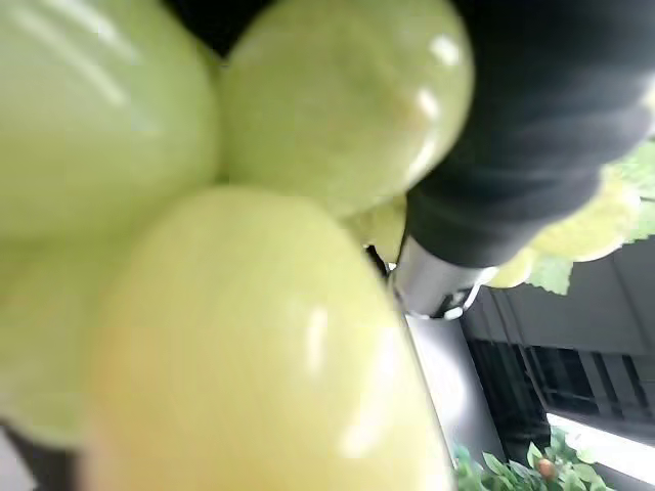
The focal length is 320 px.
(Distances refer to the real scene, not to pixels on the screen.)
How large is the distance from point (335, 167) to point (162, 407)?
0.047 meters

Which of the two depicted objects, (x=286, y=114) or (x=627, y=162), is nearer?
(x=286, y=114)

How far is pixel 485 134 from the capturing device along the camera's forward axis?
5.1cm

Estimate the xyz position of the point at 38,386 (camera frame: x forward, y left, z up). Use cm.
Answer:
(5.5, 5.1, -2.1)

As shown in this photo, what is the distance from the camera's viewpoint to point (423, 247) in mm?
78

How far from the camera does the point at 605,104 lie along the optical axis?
47mm

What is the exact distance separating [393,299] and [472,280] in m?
0.027

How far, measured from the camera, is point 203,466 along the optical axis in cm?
5.1

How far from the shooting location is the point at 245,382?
0.051m

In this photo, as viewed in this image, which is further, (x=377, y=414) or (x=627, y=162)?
(x=627, y=162)

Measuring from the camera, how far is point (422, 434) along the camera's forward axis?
0.070 metres

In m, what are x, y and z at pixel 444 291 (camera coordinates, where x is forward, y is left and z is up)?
(0.087, -0.030, -0.007)

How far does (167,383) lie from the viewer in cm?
5.1

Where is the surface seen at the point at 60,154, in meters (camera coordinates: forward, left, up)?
(0.043, 0.036, 0.015)

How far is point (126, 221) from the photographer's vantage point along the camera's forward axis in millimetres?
50

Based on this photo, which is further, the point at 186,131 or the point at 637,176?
the point at 637,176

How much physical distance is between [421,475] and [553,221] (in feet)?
0.190

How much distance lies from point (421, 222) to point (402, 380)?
34mm

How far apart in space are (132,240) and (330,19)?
0.044 meters

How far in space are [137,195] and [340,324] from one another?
3.8cm

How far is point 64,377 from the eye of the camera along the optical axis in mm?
55
